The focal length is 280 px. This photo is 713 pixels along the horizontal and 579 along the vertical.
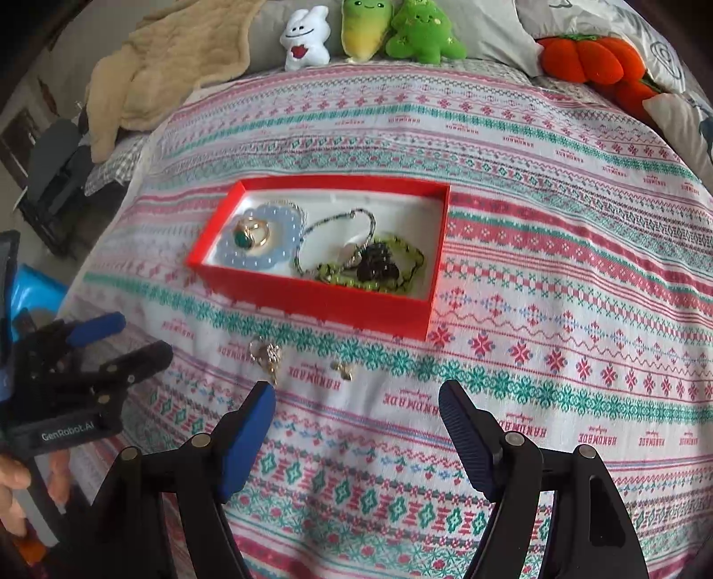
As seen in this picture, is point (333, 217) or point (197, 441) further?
point (333, 217)

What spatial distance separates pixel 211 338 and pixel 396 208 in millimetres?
184

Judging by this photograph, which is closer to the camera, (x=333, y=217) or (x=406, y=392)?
(x=406, y=392)

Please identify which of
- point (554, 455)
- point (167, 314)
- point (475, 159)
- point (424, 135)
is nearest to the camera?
point (554, 455)

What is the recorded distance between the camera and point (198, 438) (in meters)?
0.070

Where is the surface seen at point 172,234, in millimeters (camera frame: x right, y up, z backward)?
(-215, 91, -258)

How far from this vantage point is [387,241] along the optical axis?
7.02 inches

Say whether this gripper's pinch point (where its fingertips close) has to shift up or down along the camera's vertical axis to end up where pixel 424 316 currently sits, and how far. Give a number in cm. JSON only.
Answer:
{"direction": "up", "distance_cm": 3.4}

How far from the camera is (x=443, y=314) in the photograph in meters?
0.187

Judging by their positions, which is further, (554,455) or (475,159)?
(475,159)

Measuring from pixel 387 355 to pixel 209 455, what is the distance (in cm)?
13.4

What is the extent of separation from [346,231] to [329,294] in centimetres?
5.8

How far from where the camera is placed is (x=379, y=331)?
188mm

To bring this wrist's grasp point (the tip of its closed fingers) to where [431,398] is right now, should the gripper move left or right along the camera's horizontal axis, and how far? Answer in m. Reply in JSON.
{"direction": "right", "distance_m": 0.045}

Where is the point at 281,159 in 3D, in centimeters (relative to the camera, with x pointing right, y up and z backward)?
(-8.8, 17.7, -27.3)

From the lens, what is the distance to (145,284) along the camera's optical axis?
0.748ft

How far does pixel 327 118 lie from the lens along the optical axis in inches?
12.35

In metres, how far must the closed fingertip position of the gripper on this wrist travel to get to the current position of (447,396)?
0.044

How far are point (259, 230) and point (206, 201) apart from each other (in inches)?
5.86

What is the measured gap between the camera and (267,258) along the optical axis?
0.183 m

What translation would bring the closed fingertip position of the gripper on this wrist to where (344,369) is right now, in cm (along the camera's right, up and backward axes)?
(-1.0, -0.2, -5.3)

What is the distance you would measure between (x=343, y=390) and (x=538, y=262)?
0.183 m

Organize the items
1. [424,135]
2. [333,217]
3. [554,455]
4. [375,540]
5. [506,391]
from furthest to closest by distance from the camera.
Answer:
[424,135] → [333,217] → [506,391] → [375,540] → [554,455]

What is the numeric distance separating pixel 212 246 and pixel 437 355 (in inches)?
7.61

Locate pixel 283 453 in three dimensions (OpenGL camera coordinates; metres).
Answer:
(-0.050, -0.094, -0.163)

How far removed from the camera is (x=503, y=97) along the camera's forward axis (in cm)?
25.4

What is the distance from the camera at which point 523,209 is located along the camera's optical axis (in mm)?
199
